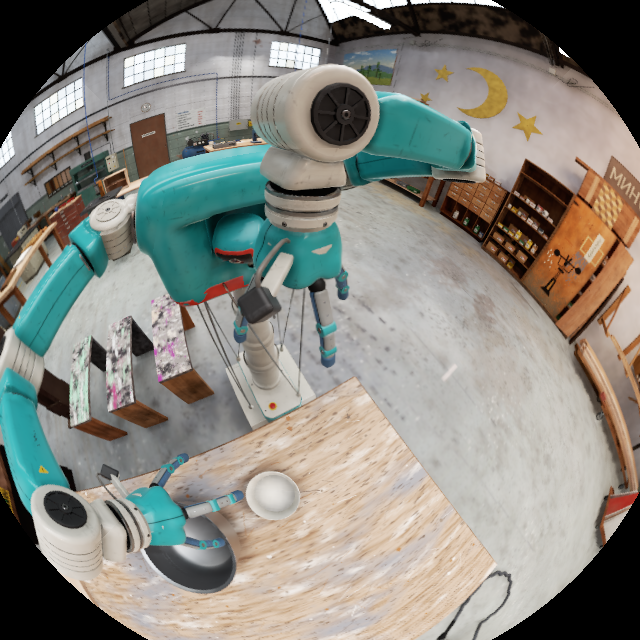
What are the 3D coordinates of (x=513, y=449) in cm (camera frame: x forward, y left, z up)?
(117.0, -175.1, -117.2)

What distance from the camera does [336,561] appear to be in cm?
29.1

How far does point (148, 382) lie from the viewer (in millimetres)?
1270

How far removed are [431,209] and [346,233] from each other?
2.958 m

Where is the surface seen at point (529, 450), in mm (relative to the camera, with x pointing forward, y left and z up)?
(1137, -2034, -1267)

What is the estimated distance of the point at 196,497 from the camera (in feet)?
1.154

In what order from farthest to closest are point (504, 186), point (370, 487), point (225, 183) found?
1. point (504, 186)
2. point (370, 487)
3. point (225, 183)

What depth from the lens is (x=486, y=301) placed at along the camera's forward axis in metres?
2.330

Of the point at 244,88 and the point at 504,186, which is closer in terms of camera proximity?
the point at 504,186

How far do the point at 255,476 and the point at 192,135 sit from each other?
786.4 cm

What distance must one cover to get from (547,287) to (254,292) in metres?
4.744

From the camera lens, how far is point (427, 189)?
373.9 cm

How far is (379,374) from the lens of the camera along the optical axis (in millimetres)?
1572

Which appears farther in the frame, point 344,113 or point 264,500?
point 264,500

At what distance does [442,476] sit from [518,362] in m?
1.708

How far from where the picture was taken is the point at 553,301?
232.2 centimetres

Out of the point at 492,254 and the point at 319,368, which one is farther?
the point at 492,254

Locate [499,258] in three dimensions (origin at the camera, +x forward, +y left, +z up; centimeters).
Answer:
(314.7, -350.7, 120.2)

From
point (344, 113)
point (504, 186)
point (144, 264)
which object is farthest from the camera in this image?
point (504, 186)

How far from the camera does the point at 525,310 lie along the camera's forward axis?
240.8cm

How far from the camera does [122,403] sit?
0.787 meters

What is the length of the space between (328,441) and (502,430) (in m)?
1.922

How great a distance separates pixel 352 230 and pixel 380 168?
2.692 m
